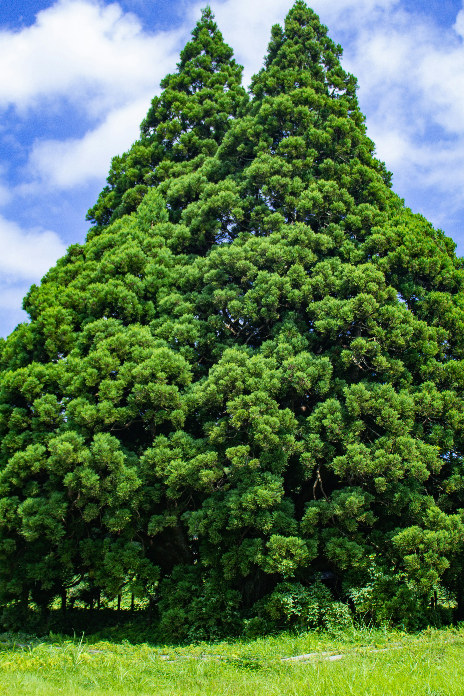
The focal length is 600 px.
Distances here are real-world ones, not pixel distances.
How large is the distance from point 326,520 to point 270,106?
8293mm

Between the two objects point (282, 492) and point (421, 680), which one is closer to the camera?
point (421, 680)

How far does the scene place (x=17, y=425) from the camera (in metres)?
10.2

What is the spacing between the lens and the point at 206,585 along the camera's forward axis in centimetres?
981

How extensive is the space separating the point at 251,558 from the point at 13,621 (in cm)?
519

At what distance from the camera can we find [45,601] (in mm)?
11761

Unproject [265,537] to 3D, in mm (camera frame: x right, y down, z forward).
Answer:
(532, 2953, 9440)

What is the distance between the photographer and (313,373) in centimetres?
980

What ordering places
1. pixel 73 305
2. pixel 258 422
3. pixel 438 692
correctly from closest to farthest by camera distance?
pixel 438 692, pixel 258 422, pixel 73 305

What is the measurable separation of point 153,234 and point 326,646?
8489 mm

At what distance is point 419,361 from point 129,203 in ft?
25.2

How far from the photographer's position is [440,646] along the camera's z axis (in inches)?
278

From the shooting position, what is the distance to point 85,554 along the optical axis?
403 inches

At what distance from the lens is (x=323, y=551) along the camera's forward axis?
9696 mm

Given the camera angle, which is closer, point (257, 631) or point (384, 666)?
point (384, 666)

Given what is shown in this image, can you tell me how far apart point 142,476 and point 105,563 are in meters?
1.49

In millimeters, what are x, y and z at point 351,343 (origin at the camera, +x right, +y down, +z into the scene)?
(2061, -87, 10171)

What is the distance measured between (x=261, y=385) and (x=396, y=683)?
5.28 metres

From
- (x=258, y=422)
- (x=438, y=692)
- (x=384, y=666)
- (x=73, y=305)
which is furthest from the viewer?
(x=73, y=305)

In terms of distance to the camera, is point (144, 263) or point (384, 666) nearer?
point (384, 666)

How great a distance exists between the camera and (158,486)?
1018 cm

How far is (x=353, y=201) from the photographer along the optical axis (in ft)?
38.7

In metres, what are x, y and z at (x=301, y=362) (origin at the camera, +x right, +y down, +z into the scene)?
(1.15, 0.22, 9.81)
